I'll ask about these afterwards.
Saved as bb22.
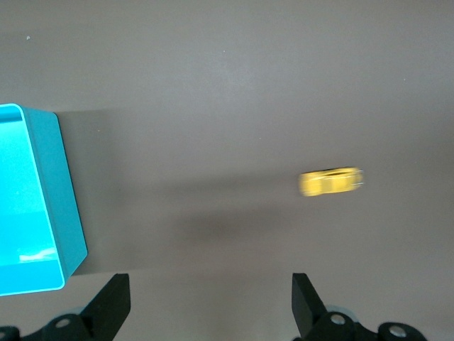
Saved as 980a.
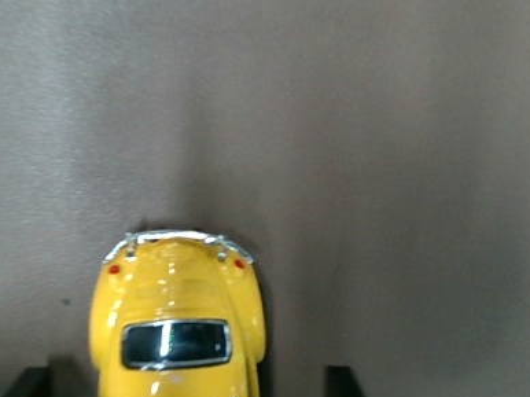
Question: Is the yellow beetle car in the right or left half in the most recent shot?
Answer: left

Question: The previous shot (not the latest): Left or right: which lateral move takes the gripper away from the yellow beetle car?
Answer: left

